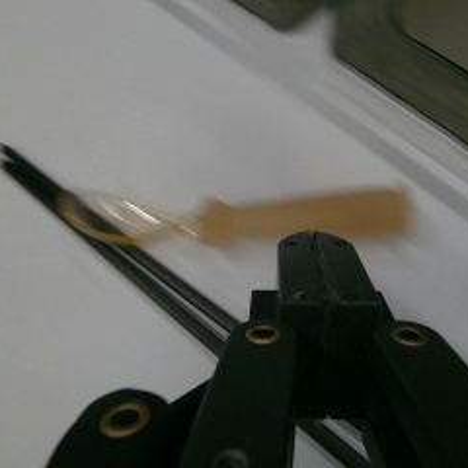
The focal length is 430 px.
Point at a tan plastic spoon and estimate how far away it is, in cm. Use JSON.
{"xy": [353, 213], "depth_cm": 15.5}
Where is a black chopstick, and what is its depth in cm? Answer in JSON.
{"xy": [141, 268], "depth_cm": 16.1}
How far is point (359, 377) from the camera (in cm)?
7.5
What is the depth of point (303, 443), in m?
0.129
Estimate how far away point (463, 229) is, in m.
0.167
